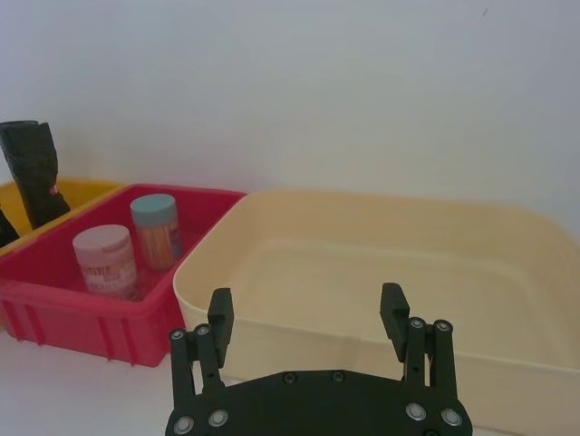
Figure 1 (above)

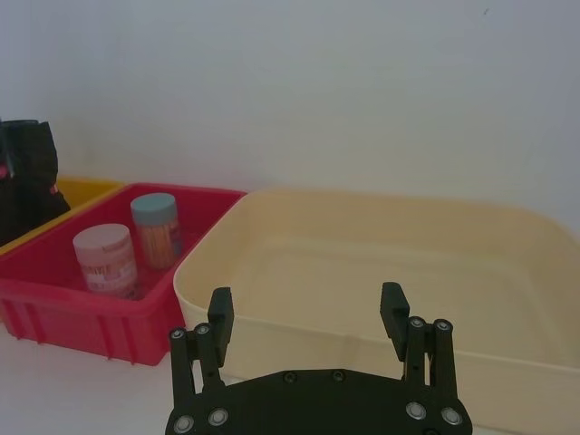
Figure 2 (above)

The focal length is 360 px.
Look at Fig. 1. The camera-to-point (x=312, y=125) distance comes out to 405 mm.
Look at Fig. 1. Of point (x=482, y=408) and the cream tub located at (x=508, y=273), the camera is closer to point (x=482, y=408).
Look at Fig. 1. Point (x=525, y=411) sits 208 mm from the camera.
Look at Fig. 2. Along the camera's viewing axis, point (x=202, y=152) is 466 mm out.
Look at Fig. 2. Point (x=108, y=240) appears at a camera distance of 314 mm.
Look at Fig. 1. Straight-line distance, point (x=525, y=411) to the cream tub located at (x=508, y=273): 182 mm.
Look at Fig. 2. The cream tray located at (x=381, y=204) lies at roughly 406 mm from the camera.
